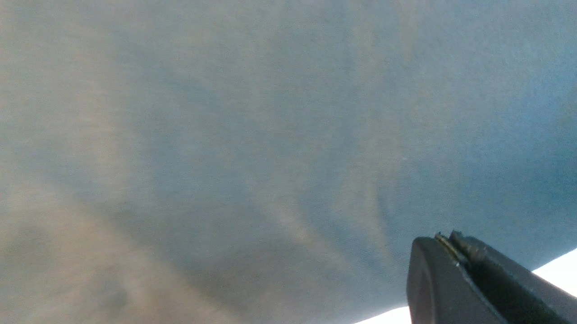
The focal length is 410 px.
Pixel (x=286, y=304) is at a depth of 22.2 centimeters.
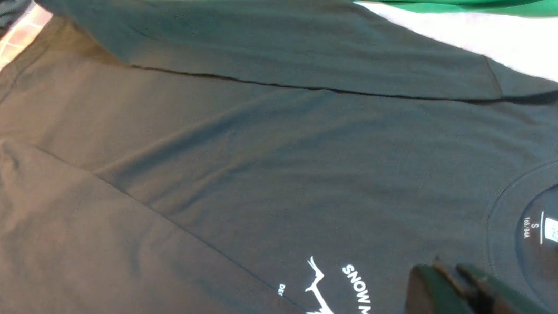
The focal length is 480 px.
Pixel (x=528, y=72) is at a depth of 50.5 centimeters.
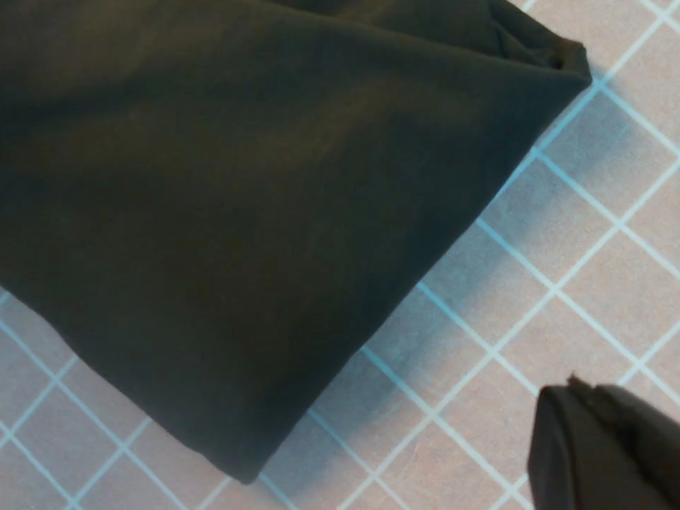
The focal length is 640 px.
The grid cloth at (x=659, y=212) is at a depth of 28.1 centimeters.
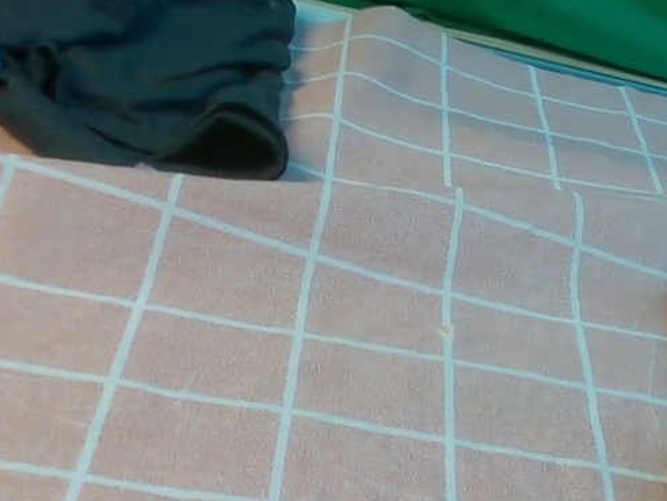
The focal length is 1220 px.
Pixel (x=273, y=345) is at a depth of 38.3 centimeters.
